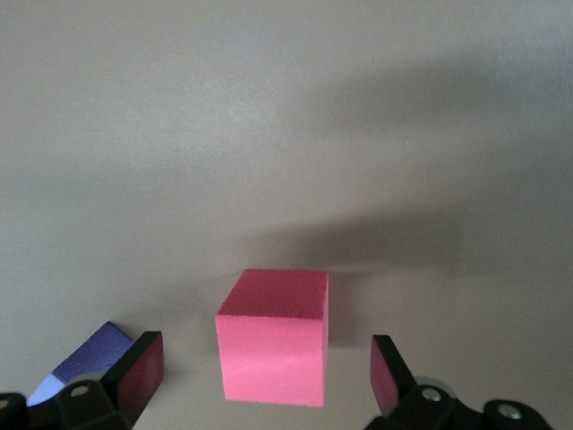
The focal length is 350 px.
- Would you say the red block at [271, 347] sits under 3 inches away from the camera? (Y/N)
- N.
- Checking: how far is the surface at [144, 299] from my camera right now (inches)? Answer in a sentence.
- The camera sees the surface at [144, 299] at a depth of 10.7 inches.
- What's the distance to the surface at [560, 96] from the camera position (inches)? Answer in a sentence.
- The depth of the surface at [560, 96] is 7.5 inches.
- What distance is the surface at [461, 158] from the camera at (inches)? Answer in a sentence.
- From the viewpoint of this photo, the surface at [461, 158] is 8.2 inches away.
